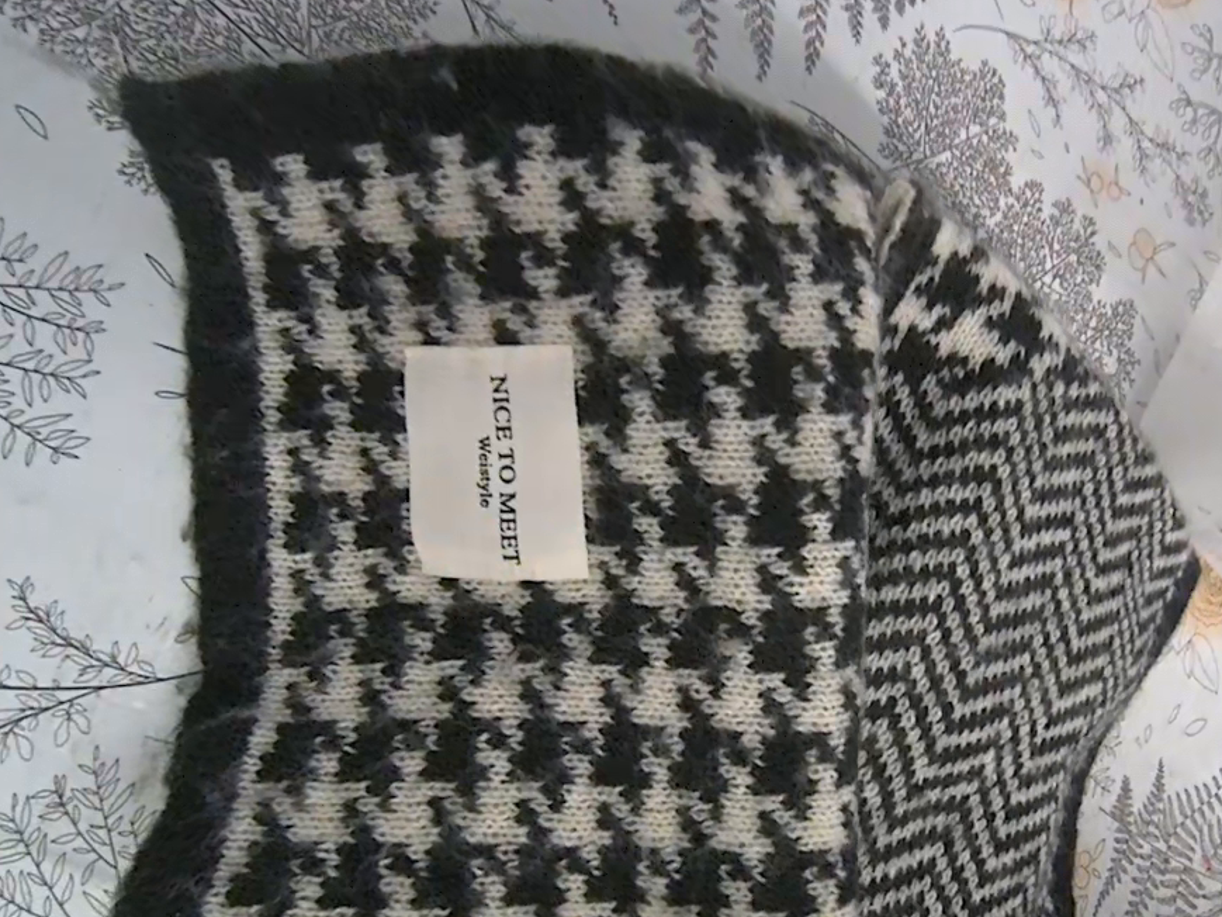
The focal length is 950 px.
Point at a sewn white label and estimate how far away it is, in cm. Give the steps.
Location: (499, 459)
Opposite edges: (407, 467), (582, 461)
Size in the image = sqrt((582 - 407)^2 + (467 - 461)^2) = 175 px
Real size ≈ 4.1 cm
Distance = focal length * real size / size in the image = 950 * 4.1 / 175 = 22.3 cm
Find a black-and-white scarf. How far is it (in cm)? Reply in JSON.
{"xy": [573, 747], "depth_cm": 21.4}
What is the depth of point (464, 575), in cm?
21.8
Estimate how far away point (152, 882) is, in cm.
19.7
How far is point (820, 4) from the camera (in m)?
0.295
